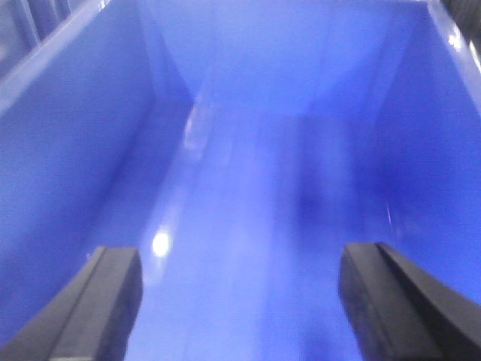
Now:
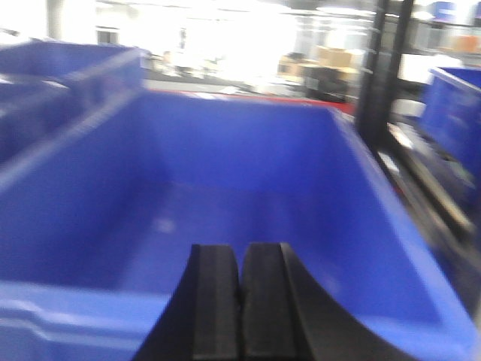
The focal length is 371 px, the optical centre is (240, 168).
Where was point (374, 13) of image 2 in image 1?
out of view
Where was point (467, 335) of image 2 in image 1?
out of view
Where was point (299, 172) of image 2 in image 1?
[363, 92]
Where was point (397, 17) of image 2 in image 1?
out of view
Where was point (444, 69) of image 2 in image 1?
out of view
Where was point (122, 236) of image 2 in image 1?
[133, 194]
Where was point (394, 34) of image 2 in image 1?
out of view
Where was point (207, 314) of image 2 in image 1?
on the gripper
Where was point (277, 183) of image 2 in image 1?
[331, 105]
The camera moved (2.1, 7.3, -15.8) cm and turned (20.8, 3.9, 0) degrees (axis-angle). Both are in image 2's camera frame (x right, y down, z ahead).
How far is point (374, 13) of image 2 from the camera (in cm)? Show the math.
In image 1: out of view, so can't triangulate
Depth by eye: about 88.4 cm
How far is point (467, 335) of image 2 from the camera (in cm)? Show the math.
In image 1: out of view, so can't triangulate
Depth by eye: about 19.9 cm
